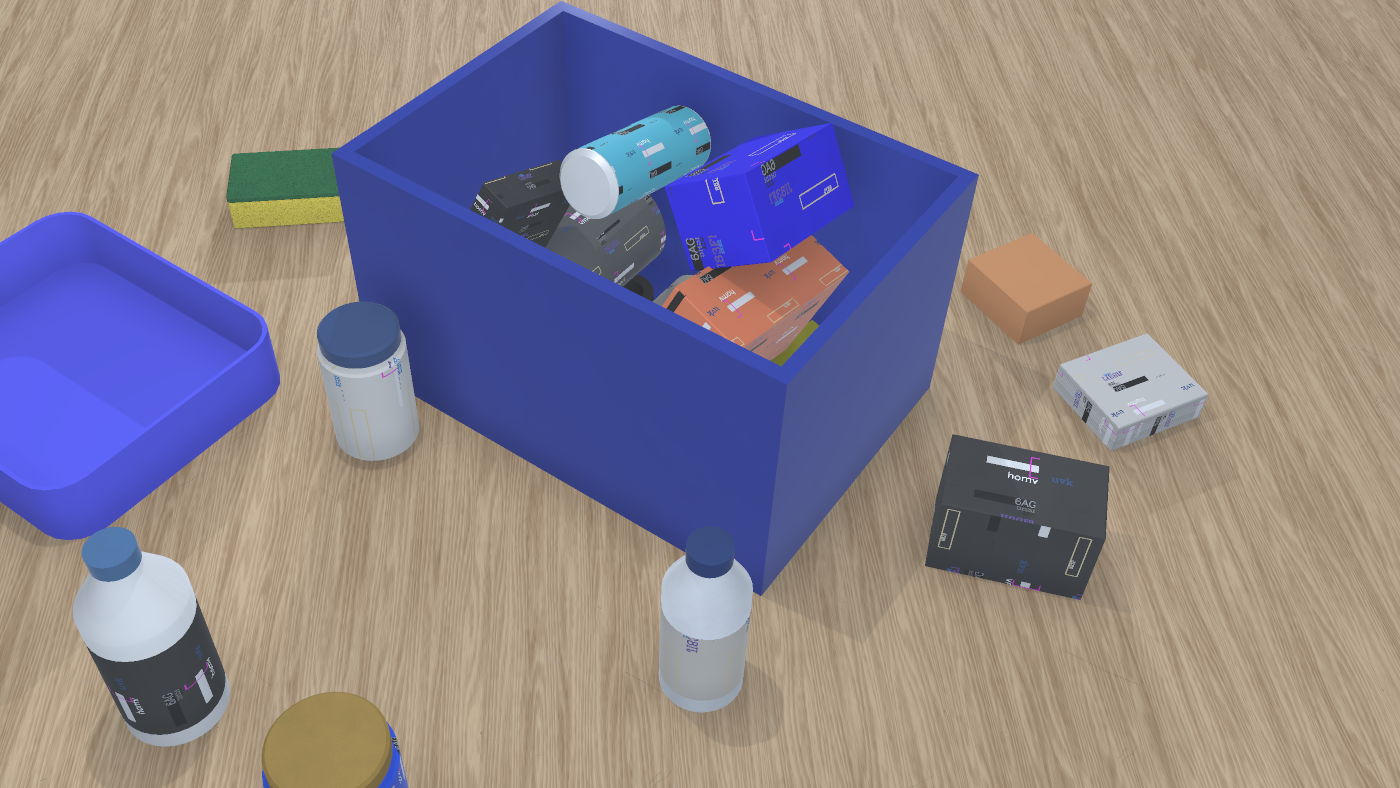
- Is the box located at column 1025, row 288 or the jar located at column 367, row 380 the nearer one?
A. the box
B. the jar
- B. the jar
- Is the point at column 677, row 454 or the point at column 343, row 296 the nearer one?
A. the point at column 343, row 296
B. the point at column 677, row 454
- B. the point at column 677, row 454
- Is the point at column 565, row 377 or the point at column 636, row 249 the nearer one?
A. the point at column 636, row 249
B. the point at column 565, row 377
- B. the point at column 565, row 377
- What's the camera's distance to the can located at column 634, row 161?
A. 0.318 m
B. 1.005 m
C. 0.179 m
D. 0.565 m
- B. 1.005 m
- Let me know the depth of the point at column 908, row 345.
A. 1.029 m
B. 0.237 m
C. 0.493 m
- A. 1.029 m
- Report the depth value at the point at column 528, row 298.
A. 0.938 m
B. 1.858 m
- A. 0.938 m
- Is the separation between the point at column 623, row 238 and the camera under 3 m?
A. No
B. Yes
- B. Yes
